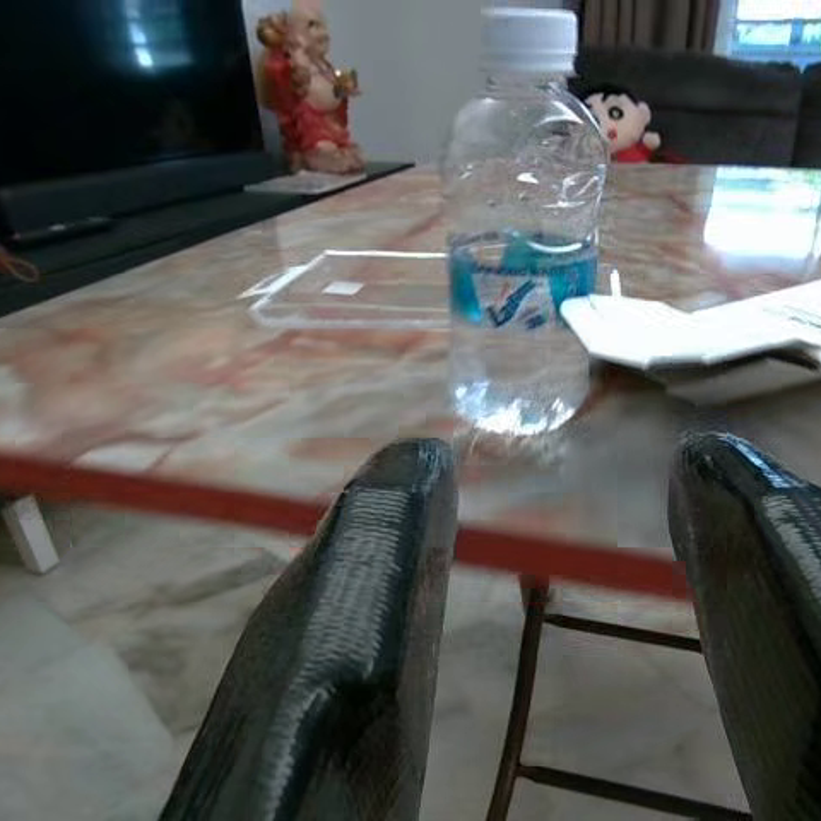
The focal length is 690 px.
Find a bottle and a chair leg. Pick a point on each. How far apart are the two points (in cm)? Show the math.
Bottle: pixel (525, 161), depth: about 24.1 cm
Chair leg: pixel (513, 736), depth: about 74.2 cm
Difference in the image plane: about 43.4 cm
Depth difference = 74.2 - 24.1 = 50.1 cm
Total distance = sqrt(difference in the image plane^2 + depth difference^2) = sqrt(43.4^2 + 50.1^2) = 66.3 cm
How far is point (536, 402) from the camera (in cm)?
27.2
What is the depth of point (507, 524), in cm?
23.1
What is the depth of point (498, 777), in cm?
73.7
